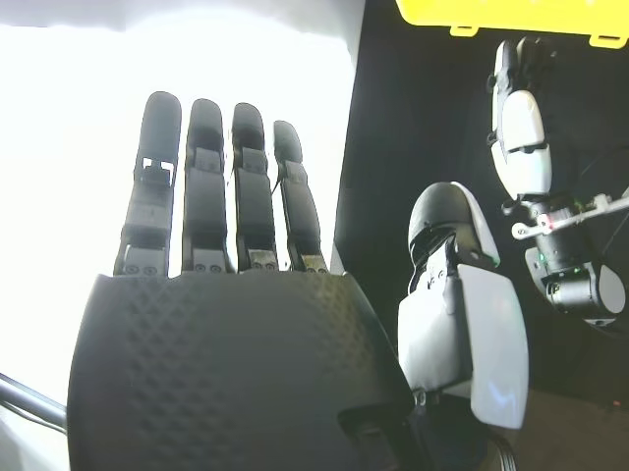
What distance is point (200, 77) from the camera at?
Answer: 367 millimetres
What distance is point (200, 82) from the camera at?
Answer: 368 millimetres
